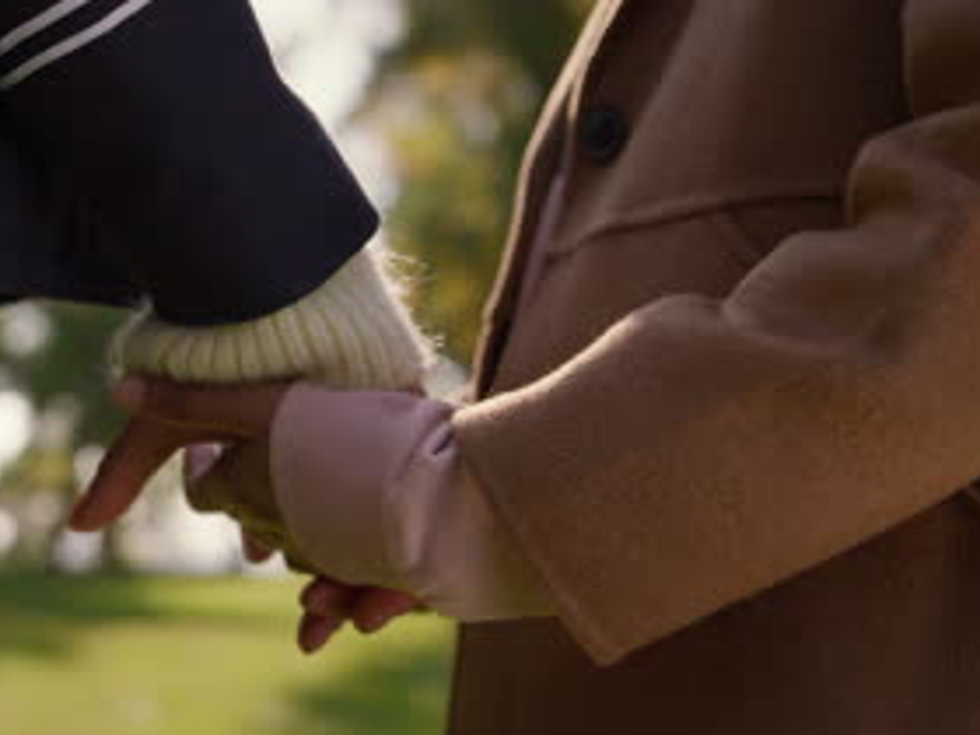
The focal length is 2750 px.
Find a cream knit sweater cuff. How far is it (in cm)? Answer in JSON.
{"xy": [295, 341], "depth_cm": 93.6}
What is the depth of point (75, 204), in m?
0.93
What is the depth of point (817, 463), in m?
0.86
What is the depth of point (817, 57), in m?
0.94
